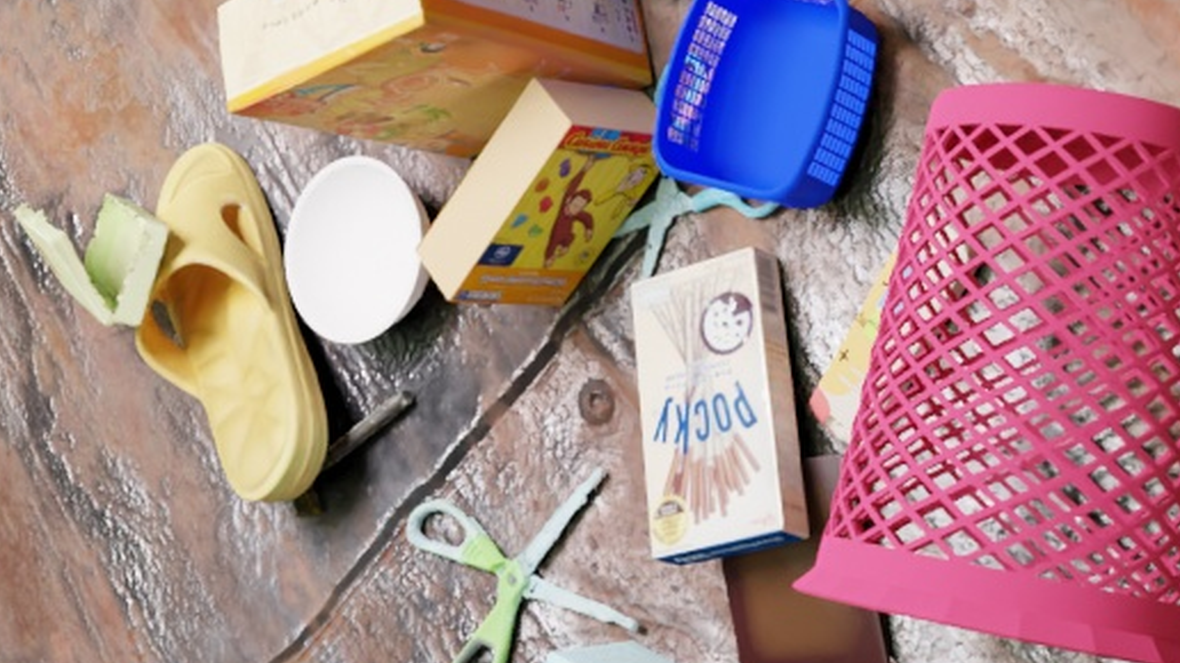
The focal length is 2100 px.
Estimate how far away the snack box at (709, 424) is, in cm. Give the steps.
Opposite edges: (701, 260), (737, 554)
True span across the line of sight ≈ 15.2 cm
Span in pixels = √((737 − 701)² + (554 − 260)²) = 296 px
Distance = focal length × true span / span in pixels = 2100 × 15.2 / 296 = 107.8 cm
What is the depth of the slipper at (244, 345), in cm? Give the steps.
Opposite edges: (187, 150), (287, 502)
True span across the line of sight ≈ 22.8 cm
Span in pixels = √((287 − 187)² + (502 − 150)²) = 366 px
Distance = focal length × true span / span in pixels = 2100 × 22.8 / 366 = 130.8 cm
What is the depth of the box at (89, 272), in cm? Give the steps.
Opposite edges: (21, 231), (169, 231)
True span across the line of sight ≈ 9.5 cm
Span in pixels = 169 − 21 = 148 px
Distance = focal length × true span / span in pixels = 2100 × 9.5 / 148 = 134.8 cm
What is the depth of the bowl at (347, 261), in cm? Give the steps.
Opposite edges: (355, 155), (355, 344)
True span across the line of sight ≈ 11.4 cm
Span in pixels = 344 − 155 = 189 px
Distance = focal length × true span / span in pixels = 2100 × 11.4 / 189 = 126.7 cm
